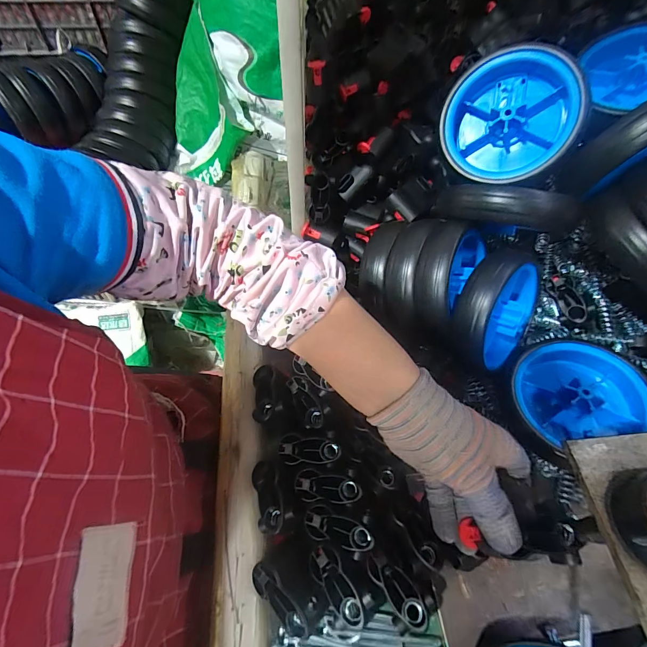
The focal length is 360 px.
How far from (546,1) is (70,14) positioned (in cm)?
86.0

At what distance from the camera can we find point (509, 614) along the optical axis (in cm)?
31.8

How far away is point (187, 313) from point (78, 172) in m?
0.69

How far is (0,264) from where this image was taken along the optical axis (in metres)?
0.18

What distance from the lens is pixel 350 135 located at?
47.0cm

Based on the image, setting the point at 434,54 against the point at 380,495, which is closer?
the point at 380,495

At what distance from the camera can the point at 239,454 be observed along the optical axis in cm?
36.7

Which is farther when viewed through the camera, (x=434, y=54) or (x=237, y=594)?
(x=434, y=54)

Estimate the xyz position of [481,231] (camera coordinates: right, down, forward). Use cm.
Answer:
(16.4, -9.6, 37.1)

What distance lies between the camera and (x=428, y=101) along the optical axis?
1.518ft

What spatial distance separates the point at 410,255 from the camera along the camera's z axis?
0.37 m

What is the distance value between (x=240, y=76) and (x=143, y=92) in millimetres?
190

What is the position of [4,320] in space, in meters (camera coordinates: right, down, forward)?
(-0.171, -0.002, 0.186)

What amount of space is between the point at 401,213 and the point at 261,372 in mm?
264

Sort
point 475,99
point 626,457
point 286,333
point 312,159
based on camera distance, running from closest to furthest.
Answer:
point 626,457 < point 286,333 < point 475,99 < point 312,159

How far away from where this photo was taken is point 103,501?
0.764 ft

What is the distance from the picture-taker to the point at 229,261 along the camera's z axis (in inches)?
10.86

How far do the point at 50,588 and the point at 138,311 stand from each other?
67.4 centimetres

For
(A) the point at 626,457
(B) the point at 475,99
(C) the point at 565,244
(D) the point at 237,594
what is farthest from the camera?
(C) the point at 565,244

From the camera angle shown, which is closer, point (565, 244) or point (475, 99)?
point (475, 99)

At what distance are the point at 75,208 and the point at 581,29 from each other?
1.870ft

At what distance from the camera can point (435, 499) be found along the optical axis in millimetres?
290

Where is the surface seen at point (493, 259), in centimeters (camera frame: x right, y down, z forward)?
(16.4, -6.2, 34.6)
